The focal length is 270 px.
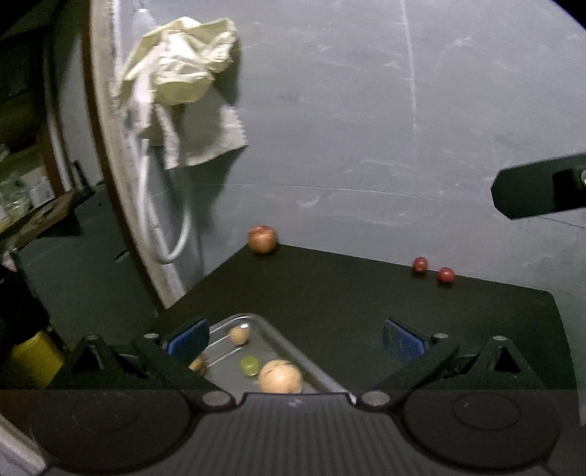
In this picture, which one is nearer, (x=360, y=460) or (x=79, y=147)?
(x=360, y=460)

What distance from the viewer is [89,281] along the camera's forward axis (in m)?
0.841

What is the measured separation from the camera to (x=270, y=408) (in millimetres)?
56

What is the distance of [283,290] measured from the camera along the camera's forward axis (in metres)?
0.491

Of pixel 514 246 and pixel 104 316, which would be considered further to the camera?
pixel 104 316

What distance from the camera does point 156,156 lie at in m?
0.639

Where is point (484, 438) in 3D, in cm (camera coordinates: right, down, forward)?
(3.9, 3.9, 3.6)

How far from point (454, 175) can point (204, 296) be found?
0.505 metres

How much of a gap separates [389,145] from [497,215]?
0.231 meters

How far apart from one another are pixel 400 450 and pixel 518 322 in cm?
46.6

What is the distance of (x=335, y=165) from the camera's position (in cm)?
48.5

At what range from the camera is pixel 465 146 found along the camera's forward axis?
35.4 centimetres

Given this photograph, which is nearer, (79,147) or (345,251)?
(345,251)

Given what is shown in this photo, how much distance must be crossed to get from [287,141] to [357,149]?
5.58 inches

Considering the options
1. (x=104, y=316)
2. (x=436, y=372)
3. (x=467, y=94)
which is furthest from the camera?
(x=104, y=316)

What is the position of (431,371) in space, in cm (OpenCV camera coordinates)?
(4.2, 3.7, 7.1)

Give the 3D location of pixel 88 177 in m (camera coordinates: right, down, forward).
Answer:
(-1.092, -0.393, 1.072)

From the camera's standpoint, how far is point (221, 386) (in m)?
0.324

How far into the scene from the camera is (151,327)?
0.428m

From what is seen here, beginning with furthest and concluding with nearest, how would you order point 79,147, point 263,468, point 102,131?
point 79,147, point 102,131, point 263,468

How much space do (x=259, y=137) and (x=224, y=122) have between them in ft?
0.277

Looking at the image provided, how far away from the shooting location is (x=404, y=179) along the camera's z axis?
0.437 m

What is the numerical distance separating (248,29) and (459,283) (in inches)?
25.41
